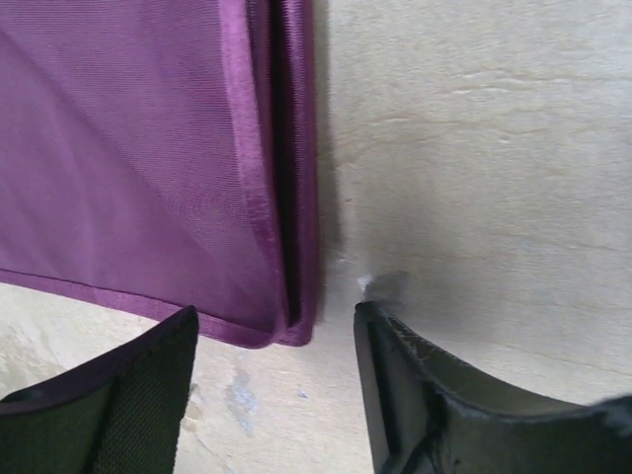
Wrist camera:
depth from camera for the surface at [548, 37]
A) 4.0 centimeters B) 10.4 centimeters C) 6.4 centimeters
B
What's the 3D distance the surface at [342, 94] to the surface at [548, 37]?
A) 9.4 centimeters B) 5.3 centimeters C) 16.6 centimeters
B
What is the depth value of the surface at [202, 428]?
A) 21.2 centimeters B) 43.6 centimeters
A
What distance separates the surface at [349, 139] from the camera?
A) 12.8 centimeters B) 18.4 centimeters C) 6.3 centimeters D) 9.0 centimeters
A
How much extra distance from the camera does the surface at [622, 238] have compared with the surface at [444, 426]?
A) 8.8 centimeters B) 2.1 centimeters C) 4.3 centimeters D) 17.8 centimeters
C
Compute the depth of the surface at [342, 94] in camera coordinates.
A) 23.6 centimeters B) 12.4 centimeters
B
